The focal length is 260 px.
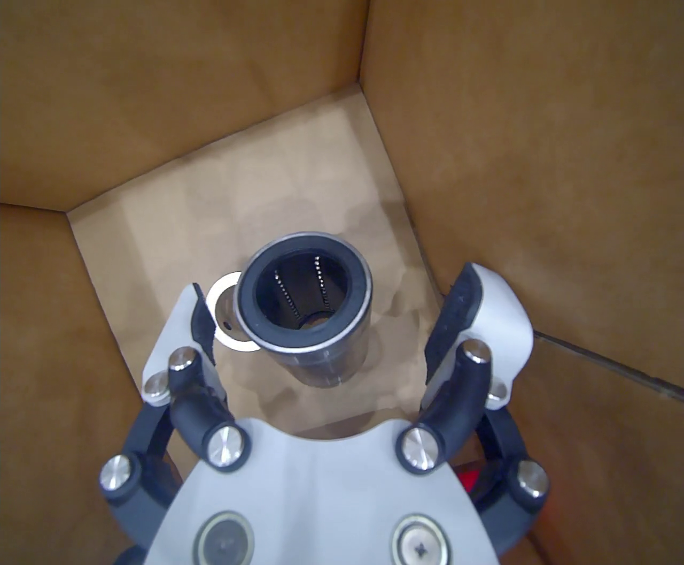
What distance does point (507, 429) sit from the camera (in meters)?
0.070

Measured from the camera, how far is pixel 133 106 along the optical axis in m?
0.118

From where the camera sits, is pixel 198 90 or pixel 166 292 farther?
pixel 166 292

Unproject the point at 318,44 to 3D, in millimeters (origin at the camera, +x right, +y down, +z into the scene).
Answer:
(-5, -115, 122)

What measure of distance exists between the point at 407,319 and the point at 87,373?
0.642 feet

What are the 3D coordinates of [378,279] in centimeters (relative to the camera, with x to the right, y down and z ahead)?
(3.0, 0.3, 16.1)

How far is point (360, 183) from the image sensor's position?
157 millimetres

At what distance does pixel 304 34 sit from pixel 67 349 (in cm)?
20.9

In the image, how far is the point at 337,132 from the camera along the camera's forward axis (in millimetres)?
156

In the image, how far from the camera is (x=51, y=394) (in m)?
0.123

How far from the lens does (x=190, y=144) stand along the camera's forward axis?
155 mm

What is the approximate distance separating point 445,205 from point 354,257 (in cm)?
5.4

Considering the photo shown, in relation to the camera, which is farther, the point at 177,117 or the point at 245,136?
the point at 245,136

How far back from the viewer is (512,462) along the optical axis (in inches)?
2.46

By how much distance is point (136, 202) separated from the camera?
0.545 feet

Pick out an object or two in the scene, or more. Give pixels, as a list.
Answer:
- white ring (224, 314)
- upright steel bearing sleeve (306, 314)
- box walls (507, 134)

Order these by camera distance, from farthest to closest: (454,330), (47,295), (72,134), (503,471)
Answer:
(47,295) → (72,134) → (454,330) → (503,471)

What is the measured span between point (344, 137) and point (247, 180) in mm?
66
